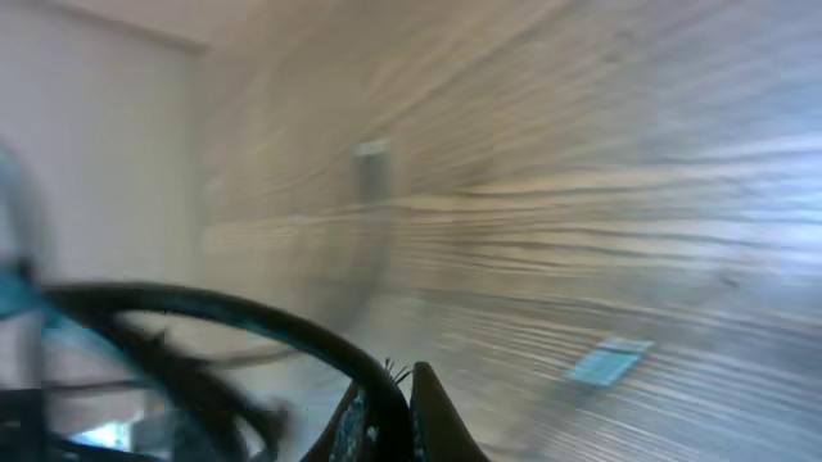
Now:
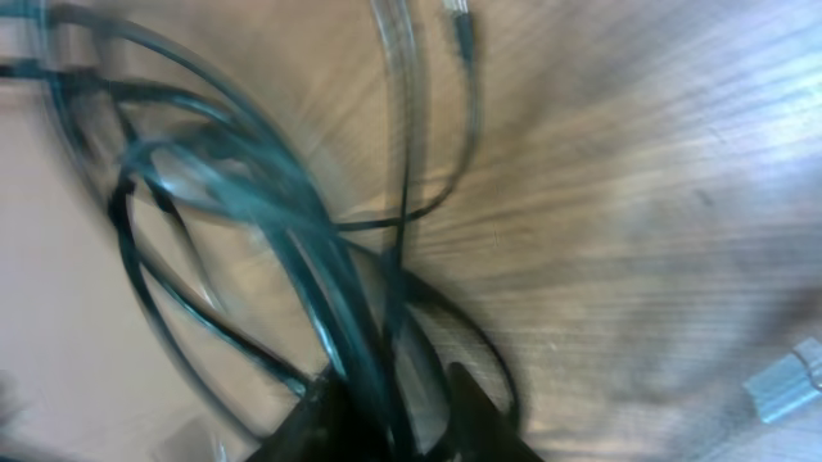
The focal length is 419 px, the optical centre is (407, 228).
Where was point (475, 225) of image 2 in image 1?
[494, 246]
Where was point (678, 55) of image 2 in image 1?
[721, 143]
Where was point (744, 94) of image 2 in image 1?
[772, 193]
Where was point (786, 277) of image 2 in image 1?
[768, 365]
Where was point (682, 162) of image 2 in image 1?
[700, 239]
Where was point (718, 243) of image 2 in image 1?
[715, 319]
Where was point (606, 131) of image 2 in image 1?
[638, 193]
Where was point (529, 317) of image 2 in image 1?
[524, 343]
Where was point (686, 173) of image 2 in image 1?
[701, 250]
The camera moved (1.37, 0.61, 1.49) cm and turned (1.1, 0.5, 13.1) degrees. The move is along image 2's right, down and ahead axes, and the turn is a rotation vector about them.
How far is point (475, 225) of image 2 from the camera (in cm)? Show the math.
Match in image 1: (494, 246)
Lens distortion: small
Without the rotation = (494, 246) rotated by (-1.1, -0.5, -13.1) degrees = (493, 234)
Shift in x = 493 - 475 = 18 px
Pixels from centre = 493 - 407 = 86 px
Depth = (focal length · move right - pixels from centre · move ahead) / shift = (419 · 1.37 - 86 · 1.49) / 18 = (574.03 - 128.14) / 18 = 445.89 / 18 = 24.8 cm
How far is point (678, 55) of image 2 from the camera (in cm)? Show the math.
Match in image 1: (721, 143)
Lens distortion: small
Without the rotation = (721, 143) rotated by (-1.1, -0.5, -13.1) degrees = (688, 84)
Shift in y = 84 - 55 = 29 px
Pixels from centre = 84 - 228 = -144 px
Depth = (focal length · move down - pixels from centre · move ahead) / shift = (419 · 0.61 - (-144) · 1.49) / 29 = (255.59 - (-214.56)) / 29 = 470.15 / 29 = 16.2 cm
